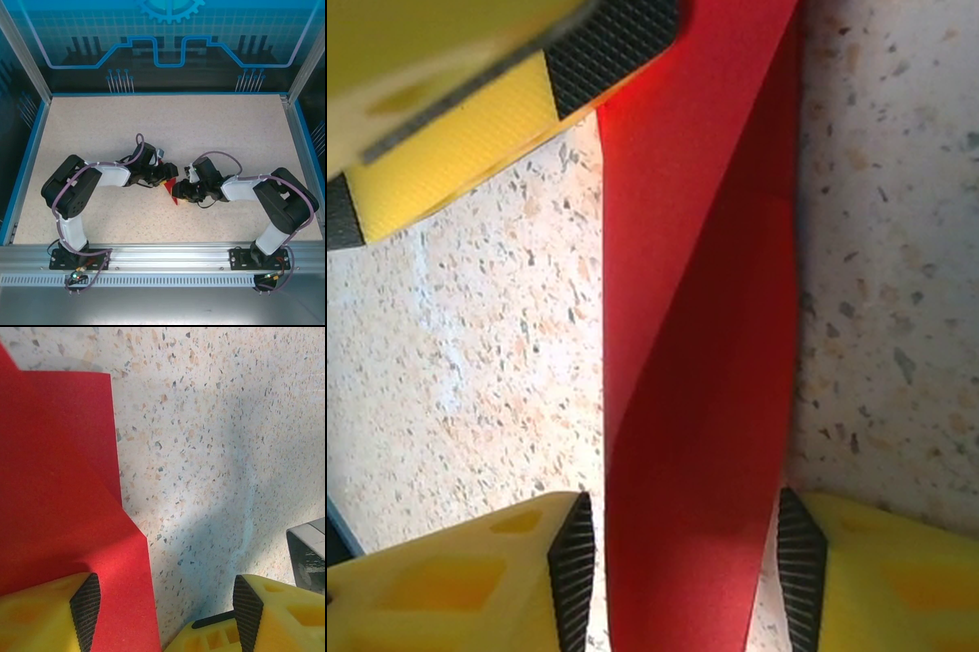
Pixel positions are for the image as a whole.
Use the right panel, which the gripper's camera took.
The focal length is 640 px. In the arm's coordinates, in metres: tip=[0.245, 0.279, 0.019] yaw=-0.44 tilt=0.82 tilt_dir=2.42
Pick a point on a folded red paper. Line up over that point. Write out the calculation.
Folded red paper: pixel (692, 297)
Spot straight below the gripper: (709, 510)
Gap right in the image ≈ -0.005 m
Gap up in the image ≈ 0.033 m
Image right, in the arm's axes = (cos(yaw), sin(yaw)) = (cos(-0.44), sin(-0.44)) = (0.905, -0.426)
Image up, in the arm's axes = (-sin(yaw), cos(yaw)) = (0.426, 0.905)
Move = gap right × image right + gap up × image up = -0.005 × (0.905, -0.426) + 0.033 × (0.426, 0.905) = (0.010, 0.032) m
Goal = tip + move = (0.245, 0.279) + (0.010, 0.032) = (0.255, 0.311) m
Length of the move = √(0.010² + 0.032²) = 0.034 m
Lined up before moving (within 0.02 m)? 0.034 ≥ 0.02, so no
